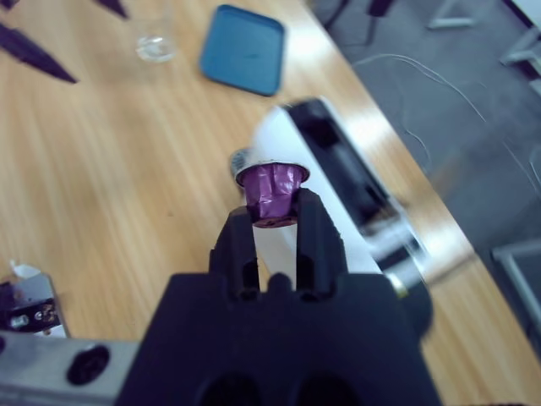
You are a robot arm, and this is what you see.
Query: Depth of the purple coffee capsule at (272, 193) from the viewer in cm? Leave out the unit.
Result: 11.8
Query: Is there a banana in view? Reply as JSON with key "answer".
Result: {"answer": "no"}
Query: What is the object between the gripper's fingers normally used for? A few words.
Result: Making coffee
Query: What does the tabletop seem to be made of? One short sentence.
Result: It seems to be made of wood.
